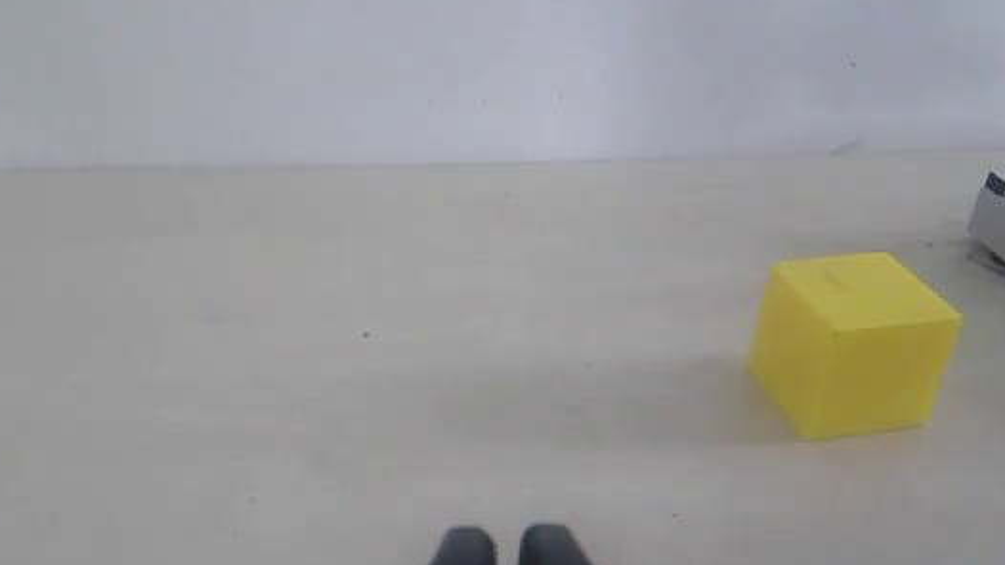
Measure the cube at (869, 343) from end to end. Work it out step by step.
Actual size ≈ 9.0 cm
Edges: (752, 353), (957, 336)
Apparent size = sqrt((957 - 752)^2 + (353 - 336)^2) = 206 px
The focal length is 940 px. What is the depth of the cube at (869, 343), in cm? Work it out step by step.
Distance from the camera = focal length * actual size / apparent size = 940 * 9.0 / 206 = 41.1 cm
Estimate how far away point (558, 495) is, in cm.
38.7
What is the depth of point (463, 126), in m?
0.656
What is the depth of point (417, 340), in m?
0.482
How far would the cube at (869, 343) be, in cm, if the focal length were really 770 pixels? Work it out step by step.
Distance from the camera = focal length * actual size / apparent size = 770 * 9.0 / 206 = 33.6 cm
